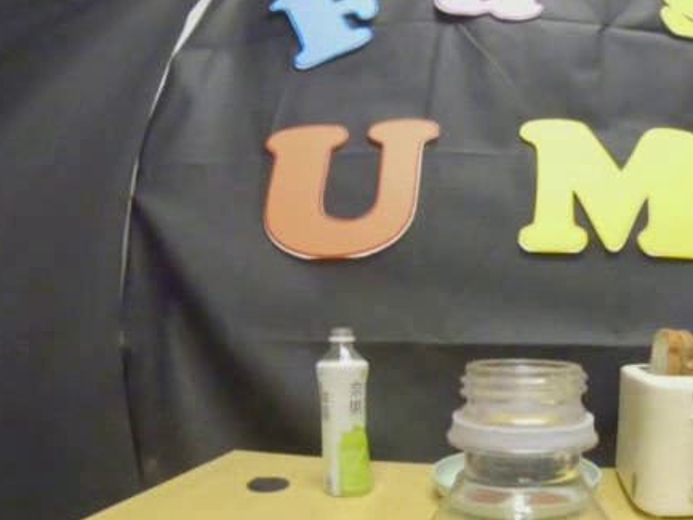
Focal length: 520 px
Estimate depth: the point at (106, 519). Around 430 millimeters
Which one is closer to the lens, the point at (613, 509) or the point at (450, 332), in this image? The point at (613, 509)
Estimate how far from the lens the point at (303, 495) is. Around 519 millimeters
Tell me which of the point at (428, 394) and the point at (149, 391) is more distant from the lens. The point at (149, 391)
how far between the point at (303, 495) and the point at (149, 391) Around 454 millimeters
